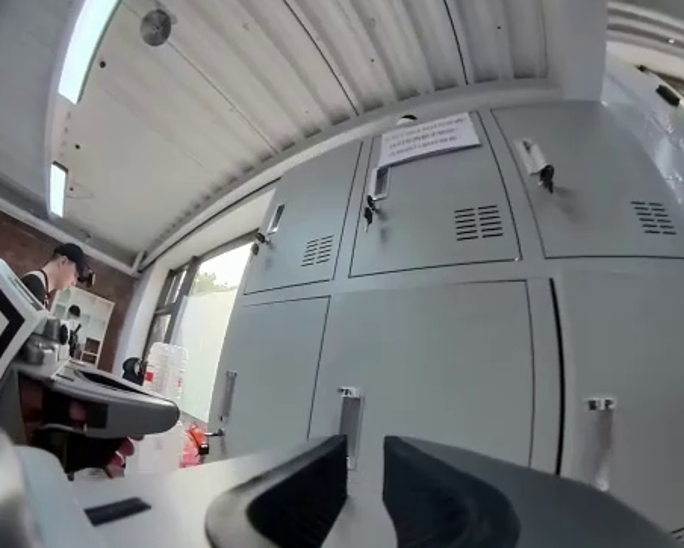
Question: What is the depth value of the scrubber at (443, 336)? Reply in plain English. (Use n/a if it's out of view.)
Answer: n/a

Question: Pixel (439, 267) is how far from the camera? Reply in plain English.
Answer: The camera is 30.1 centimetres from pixel (439, 267).

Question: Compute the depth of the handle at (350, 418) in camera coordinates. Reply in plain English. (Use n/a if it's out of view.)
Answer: The depth is 25.8 centimetres.

